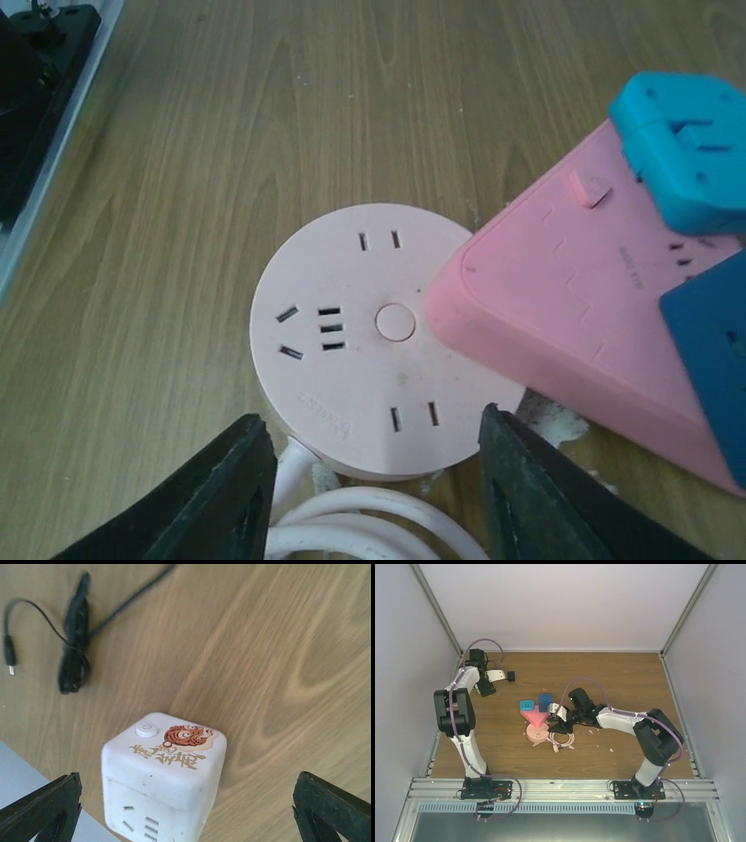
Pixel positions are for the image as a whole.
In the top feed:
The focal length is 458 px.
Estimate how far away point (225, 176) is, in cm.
25.5
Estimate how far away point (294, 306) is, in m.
0.158
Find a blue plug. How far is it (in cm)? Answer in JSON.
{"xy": [713, 350], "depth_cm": 12.5}
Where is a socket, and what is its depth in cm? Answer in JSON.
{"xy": [571, 333], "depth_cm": 13.6}
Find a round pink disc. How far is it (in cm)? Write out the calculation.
Position in the image: (356, 362)
Opposite edges: (332, 213), (424, 474)
Size in the image = sqrt((424 - 332)^2 + (474 - 213)^2) = 277 px
True size: about 9.7 cm
Distance from the camera = focal length * true size / size in the image = 458 * 9.7 / 277 = 16.0 cm
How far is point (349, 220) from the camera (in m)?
0.175
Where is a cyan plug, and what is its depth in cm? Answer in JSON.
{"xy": [688, 146], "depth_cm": 16.1}
